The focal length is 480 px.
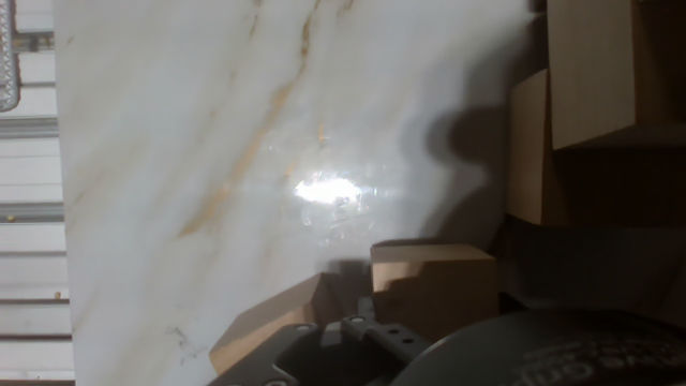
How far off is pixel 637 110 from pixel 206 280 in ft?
0.683

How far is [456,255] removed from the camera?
194 millimetres

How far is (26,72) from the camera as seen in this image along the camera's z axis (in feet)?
0.836

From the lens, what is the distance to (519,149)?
8.57 inches

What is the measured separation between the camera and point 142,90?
0.251m

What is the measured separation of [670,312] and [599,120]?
0.152 m

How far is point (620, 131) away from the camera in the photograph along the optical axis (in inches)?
5.44

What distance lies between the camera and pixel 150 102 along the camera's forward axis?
251mm

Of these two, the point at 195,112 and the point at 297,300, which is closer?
the point at 297,300

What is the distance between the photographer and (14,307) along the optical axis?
26.4 cm

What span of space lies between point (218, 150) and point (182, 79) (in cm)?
4.0

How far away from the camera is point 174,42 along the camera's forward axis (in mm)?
249

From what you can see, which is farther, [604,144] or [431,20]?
[431,20]

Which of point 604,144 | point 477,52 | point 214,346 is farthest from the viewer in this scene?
point 477,52

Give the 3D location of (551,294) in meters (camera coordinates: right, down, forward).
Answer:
(0.101, 0.050, 0.245)

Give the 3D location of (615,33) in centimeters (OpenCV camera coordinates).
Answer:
(7.4, -4.5, 13.5)

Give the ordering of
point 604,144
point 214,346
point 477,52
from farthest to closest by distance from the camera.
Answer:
point 477,52
point 214,346
point 604,144

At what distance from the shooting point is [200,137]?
0.251 m

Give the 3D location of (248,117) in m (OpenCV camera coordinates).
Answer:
(-0.052, -0.040, 0.249)

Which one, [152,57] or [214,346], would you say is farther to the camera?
[152,57]

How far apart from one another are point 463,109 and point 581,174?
0.074m

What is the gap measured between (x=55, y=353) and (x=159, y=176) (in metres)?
0.114

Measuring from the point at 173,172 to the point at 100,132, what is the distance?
1.71 inches
